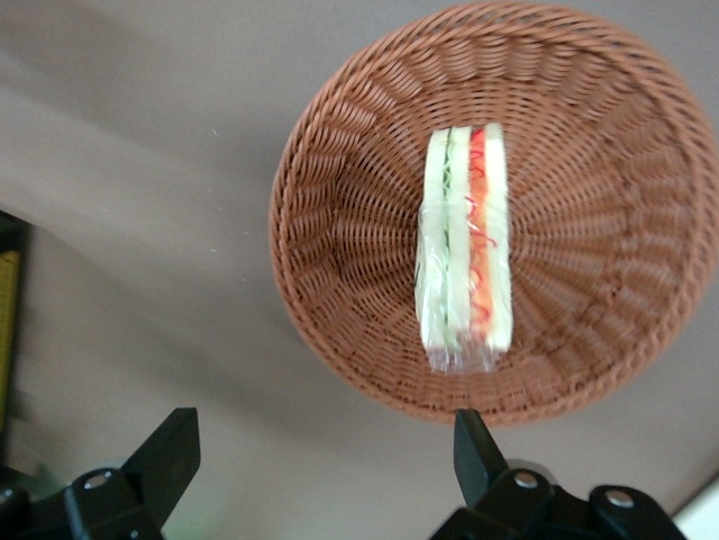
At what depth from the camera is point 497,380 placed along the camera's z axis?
0.358m

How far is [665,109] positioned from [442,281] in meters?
0.162

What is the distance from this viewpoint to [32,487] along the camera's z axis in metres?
0.537

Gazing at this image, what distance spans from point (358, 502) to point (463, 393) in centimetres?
20.1

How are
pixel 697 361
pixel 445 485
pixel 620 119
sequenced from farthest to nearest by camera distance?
pixel 445 485
pixel 697 361
pixel 620 119

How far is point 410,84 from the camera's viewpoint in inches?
11.66

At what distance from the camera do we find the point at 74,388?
467 mm

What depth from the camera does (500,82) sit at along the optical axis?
0.297 m

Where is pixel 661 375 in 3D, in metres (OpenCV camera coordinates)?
(0.251, 0.083, 0.363)

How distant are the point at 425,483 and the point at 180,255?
1.072 feet

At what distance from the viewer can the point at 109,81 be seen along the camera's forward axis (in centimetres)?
34.4

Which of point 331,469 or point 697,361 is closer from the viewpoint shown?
point 697,361

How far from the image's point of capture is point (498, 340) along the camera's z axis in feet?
0.790

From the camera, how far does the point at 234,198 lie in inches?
14.31

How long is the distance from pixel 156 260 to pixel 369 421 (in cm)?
25.0

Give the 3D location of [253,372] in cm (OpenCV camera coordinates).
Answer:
(-10.7, 9.5, 42.5)

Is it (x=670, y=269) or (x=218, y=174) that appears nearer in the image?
(x=670, y=269)
